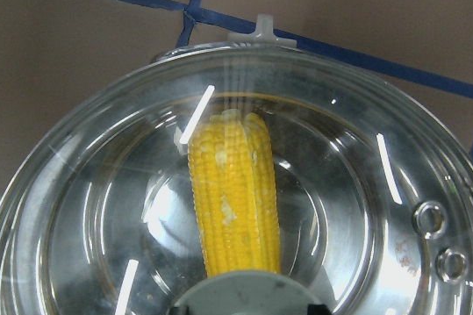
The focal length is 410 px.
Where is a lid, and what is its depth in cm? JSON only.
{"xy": [356, 190], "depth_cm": 25.7}
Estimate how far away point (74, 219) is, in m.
0.23
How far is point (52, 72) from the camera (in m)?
0.32
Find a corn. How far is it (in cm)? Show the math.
Position in the image: (233, 198)
Edges: (193, 195), (276, 189)
Size in pixels = sqrt((276 - 193)^2 + (195 - 189)^2) = 83 px
True size ≈ 5.1 cm
Depth = focal length * true size / size in pixels = 410 * 5.1 / 83 = 25.2 cm
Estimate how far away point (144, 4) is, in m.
0.30
